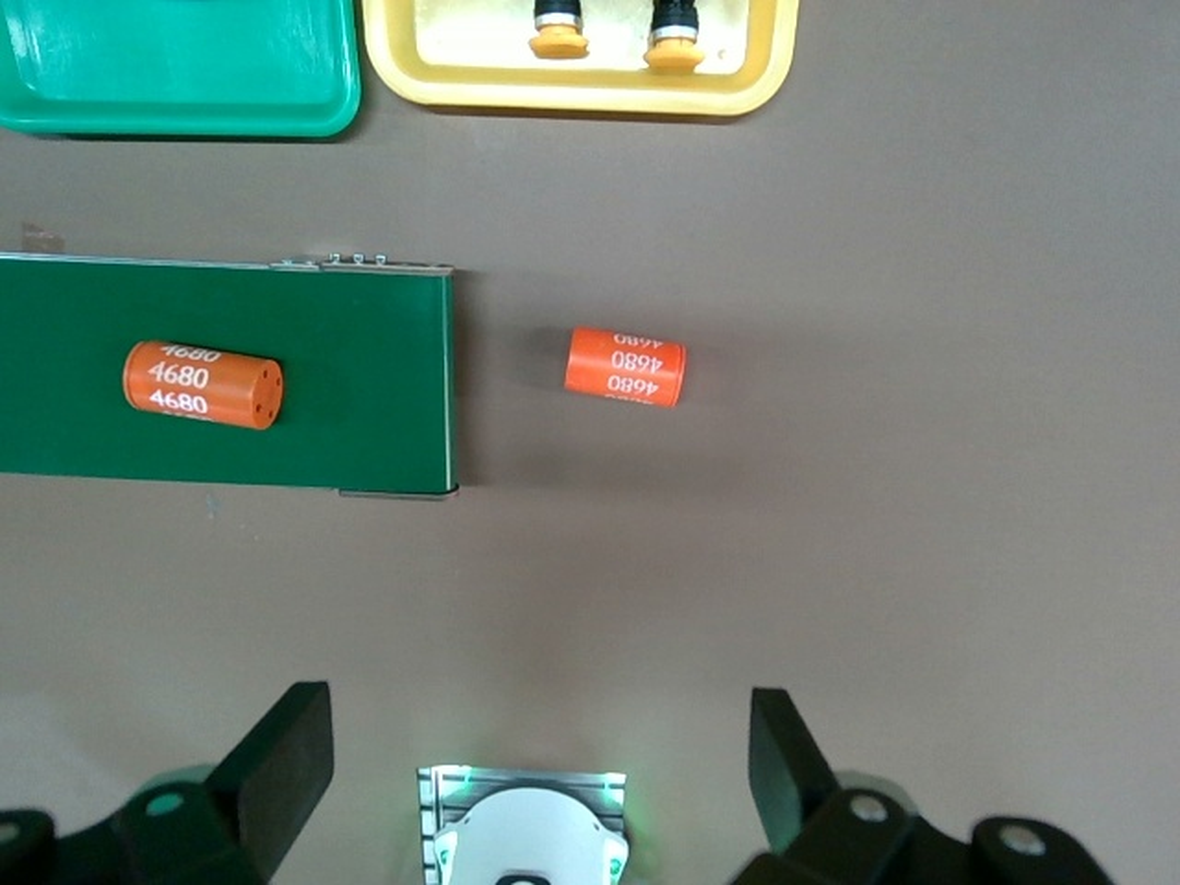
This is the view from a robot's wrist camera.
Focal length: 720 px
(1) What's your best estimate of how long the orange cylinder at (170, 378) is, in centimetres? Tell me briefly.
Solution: End to end, the orange cylinder at (170, 378) spans about 9.6 centimeters.
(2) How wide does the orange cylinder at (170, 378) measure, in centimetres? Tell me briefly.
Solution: From the image, the width of the orange cylinder at (170, 378) is estimated at 4.5 centimeters.
